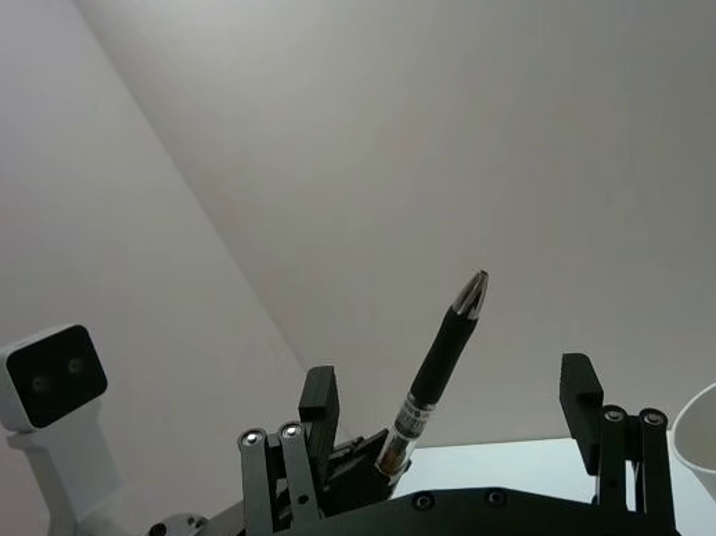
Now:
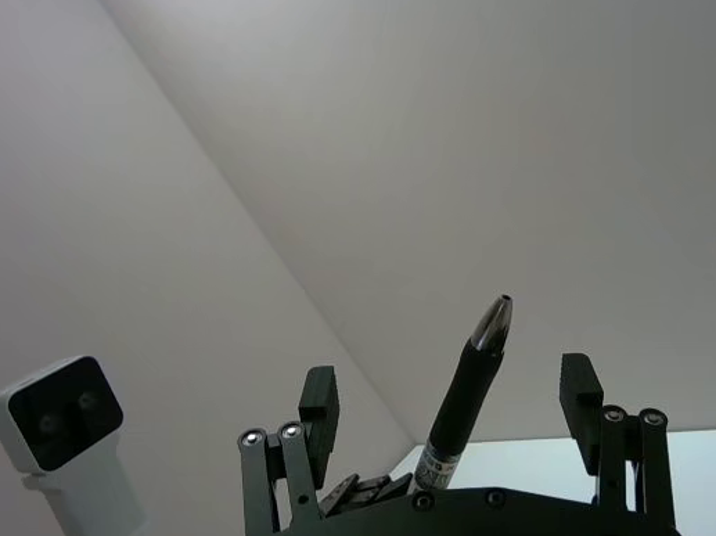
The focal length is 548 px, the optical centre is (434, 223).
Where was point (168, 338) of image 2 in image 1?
[116, 335]
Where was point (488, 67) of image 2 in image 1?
[457, 91]
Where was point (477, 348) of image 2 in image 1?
[458, 312]
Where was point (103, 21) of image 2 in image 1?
[72, 14]
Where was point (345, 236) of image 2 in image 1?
[305, 242]
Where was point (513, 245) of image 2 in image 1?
[468, 257]
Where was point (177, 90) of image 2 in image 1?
[144, 89]
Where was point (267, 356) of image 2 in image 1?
[217, 358]
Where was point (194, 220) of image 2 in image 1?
[152, 219]
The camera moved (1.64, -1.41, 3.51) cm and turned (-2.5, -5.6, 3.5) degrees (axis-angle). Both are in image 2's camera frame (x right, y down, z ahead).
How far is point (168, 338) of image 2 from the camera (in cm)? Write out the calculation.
In image 1: (116, 335)
Lens distortion: small
Corrected for the turn = (116, 335) rotated by (2.5, 5.6, -3.5) degrees = (192, 322)
Parallax in x = 192 - 168 = 24 px
Pixels from centre = 192 - 434 = -242 px
Depth = (focal length * move right - pixels from centre * move ahead) / parallax = (548 * 1.64 - (-242) * 3.51) / 24 = (898.72 - (-849.42)) / 24 = 1748.14 / 24 = 72.8 cm
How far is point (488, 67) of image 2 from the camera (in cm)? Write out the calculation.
In image 1: (457, 91)
Lens distortion: small
Corrected for the turn = (457, 91) rotated by (2.5, 5.6, -3.5) degrees = (503, 61)
Parallax in x = 503 - 488 = 15 px
Pixels from centre = 503 - 434 = 69 px
Depth = (focal length * move right - pixels from centre * move ahead) / parallax = (548 * 1.64 - 69 * 3.51) / 15 = (898.72 - 242.19) / 15 = 656.53 / 15 = 43.8 cm
